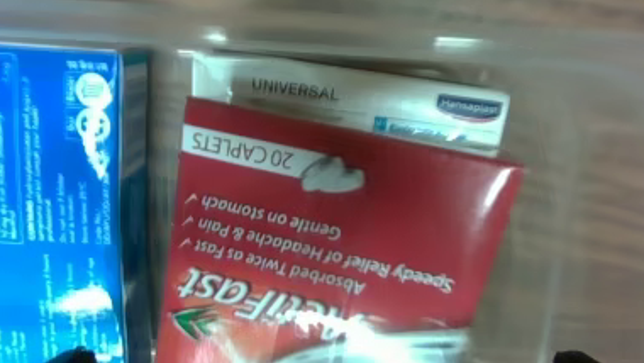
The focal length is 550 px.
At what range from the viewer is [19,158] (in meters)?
0.150

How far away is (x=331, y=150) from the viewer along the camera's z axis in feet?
0.358

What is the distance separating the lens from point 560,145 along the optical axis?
0.603ft

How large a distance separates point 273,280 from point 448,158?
0.142 ft

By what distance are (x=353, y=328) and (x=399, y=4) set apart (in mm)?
105

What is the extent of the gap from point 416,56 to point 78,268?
4.79 inches

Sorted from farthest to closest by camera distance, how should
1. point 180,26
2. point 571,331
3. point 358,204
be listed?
1. point 571,331
2. point 180,26
3. point 358,204

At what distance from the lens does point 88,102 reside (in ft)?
0.481

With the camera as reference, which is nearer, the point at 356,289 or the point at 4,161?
the point at 356,289

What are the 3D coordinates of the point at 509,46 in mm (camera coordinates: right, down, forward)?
(60, -43, 176)

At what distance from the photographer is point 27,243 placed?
15.6cm

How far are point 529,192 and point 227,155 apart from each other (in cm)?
11.8

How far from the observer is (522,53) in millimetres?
176

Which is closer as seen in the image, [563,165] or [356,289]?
[356,289]

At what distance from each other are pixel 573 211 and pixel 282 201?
0.123 meters

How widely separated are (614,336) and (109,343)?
0.176 m

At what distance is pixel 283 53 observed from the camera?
17.7 centimetres

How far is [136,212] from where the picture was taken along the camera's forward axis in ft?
0.557

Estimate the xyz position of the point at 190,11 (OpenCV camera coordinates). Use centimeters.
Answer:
(-4.2, -5.4, 17.3)

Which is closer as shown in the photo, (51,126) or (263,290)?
(263,290)

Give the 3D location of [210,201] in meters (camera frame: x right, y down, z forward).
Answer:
(-0.023, 0.004, 0.114)

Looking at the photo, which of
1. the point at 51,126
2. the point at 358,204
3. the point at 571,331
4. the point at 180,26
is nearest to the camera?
the point at 358,204

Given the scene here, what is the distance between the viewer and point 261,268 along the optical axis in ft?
0.375
